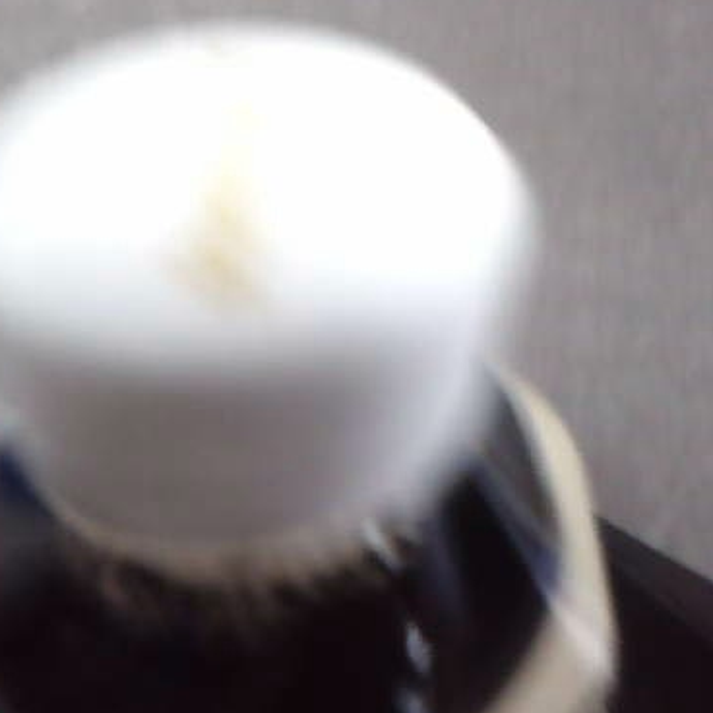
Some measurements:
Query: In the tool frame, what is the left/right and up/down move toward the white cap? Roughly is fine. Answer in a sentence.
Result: Jog 6 mm left and 22 mm up.
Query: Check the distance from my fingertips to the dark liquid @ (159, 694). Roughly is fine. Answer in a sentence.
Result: I'd put it at 55 mm.
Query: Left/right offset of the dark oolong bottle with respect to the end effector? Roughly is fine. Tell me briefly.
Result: Best guess: 2 mm left.
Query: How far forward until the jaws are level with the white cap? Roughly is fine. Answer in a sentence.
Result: It's 74 mm.
